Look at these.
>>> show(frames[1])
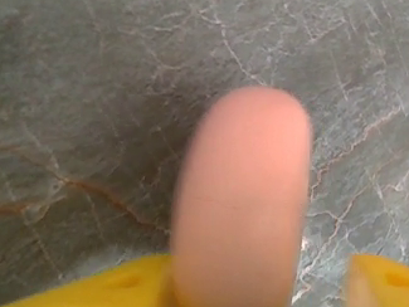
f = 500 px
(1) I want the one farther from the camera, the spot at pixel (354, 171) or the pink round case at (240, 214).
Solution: The spot at pixel (354, 171)
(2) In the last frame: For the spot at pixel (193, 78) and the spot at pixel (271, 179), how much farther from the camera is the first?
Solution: 36 mm
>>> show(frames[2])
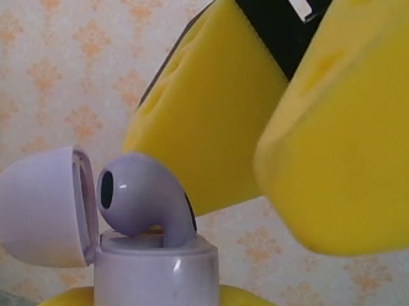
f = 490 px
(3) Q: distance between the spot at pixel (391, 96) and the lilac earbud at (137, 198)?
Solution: 42 mm
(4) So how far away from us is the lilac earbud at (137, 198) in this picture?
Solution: 76 mm
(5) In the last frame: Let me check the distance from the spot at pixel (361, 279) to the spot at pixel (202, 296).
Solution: 639 mm
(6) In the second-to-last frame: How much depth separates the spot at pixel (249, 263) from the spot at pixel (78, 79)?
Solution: 25 mm
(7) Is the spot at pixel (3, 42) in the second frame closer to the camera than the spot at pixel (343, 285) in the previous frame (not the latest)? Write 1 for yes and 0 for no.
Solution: 0
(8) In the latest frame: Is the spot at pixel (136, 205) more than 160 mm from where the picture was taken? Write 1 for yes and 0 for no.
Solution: 0
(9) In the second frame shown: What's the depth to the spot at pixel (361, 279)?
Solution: 660 mm
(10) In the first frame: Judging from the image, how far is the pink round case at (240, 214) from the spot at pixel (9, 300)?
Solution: 55 mm
